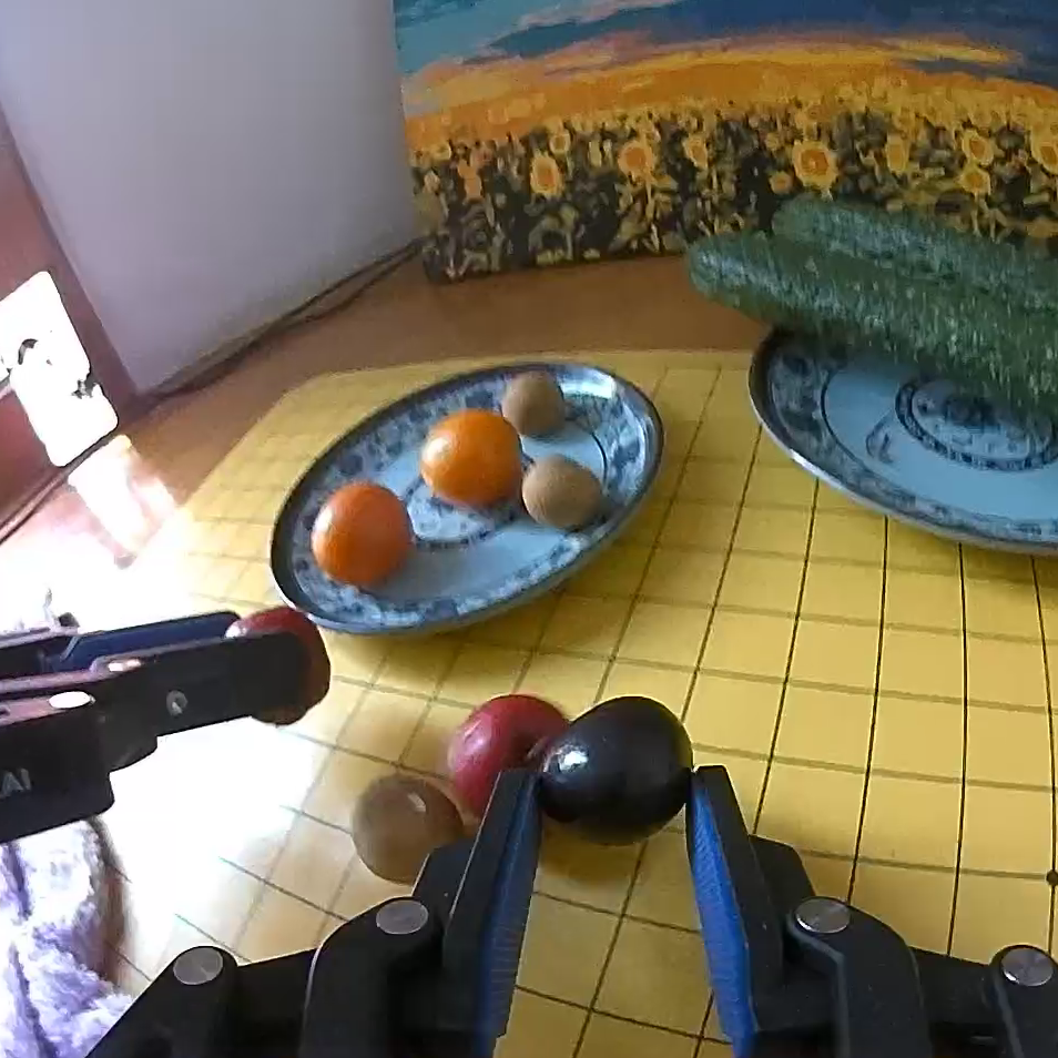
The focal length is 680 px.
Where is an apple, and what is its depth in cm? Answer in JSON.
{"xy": [507, 730], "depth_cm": 14.3}
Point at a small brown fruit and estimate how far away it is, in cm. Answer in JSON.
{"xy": [562, 495], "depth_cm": 20.5}
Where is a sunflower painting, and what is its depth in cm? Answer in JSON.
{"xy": [637, 59], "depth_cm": 32.4}
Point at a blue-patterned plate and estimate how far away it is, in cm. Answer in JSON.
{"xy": [477, 565], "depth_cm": 21.5}
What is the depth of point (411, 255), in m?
0.491
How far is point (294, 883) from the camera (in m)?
0.155
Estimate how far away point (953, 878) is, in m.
0.127
